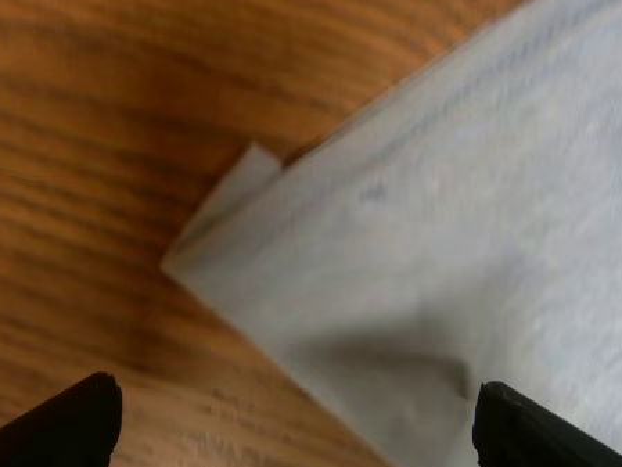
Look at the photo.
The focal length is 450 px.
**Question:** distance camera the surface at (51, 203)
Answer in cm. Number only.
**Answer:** 10.8

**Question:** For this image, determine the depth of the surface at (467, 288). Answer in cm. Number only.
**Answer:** 11.3

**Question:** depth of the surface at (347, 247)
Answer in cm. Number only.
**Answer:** 11.2

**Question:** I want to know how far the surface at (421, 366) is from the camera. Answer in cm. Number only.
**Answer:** 11.5

